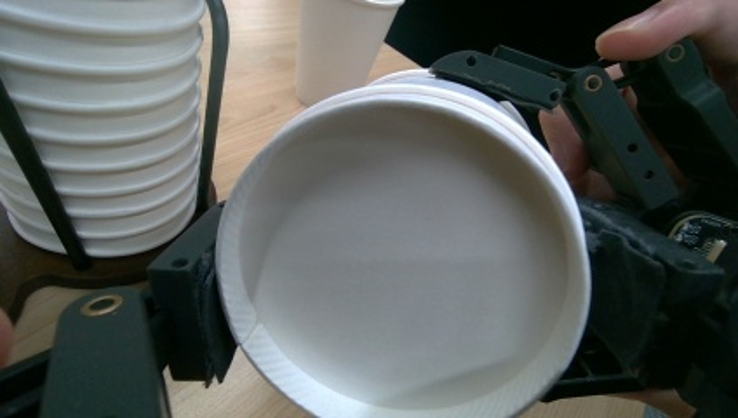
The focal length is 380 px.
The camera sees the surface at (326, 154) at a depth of 68 millimetres.
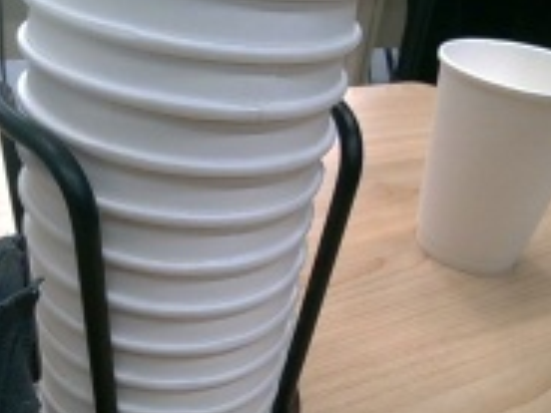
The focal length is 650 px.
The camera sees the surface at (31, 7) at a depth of 152 millimetres.
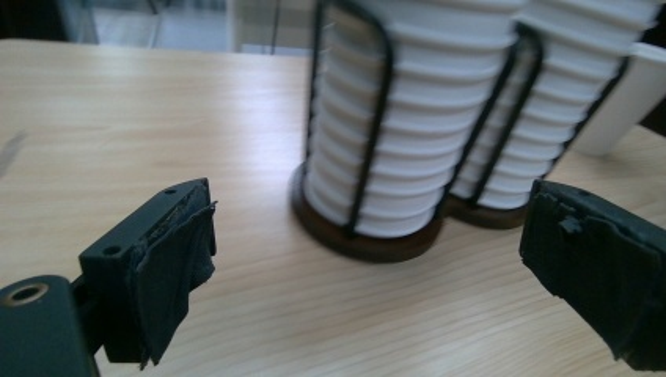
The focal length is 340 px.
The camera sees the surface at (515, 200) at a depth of 243 millimetres.
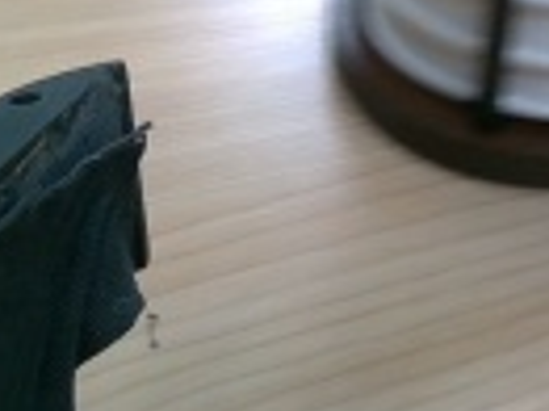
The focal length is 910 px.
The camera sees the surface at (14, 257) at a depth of 78 millimetres.
